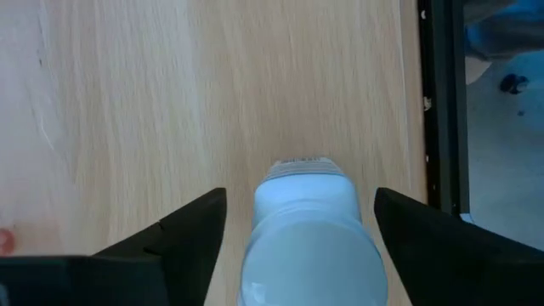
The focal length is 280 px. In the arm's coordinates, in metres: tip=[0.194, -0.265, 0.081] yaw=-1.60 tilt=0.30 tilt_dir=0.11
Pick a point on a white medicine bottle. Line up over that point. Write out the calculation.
White medicine bottle: pixel (306, 238)
Going straight down, the gripper lands at: (299, 203)
Gap right in the image: about 0.000 m
Gap up in the image: about -0.001 m
Image right, in the arm's axes = (cos(yaw), sin(yaw)) = (cos(-1.60), sin(-1.60)) = (-0.029, -1.000)
Image up, in the arm's axes = (-sin(yaw), cos(yaw)) = (1.000, -0.029)
Move = gap right * image right + gap up * image up = 0.000 * (-0.029, -1.000) + (-0.001) * (1.000, -0.029) = (-0.001, 0.000) m
New position = tip + move = (0.194, -0.265) + (-0.001, 0.000) = (0.193, -0.265) m
Length of the move = sqrt((-0.001)^2 + 0.000^2) = 0.001 m
Lined up before moving (within 0.02 m)? 0.001 < 0.02, so yes
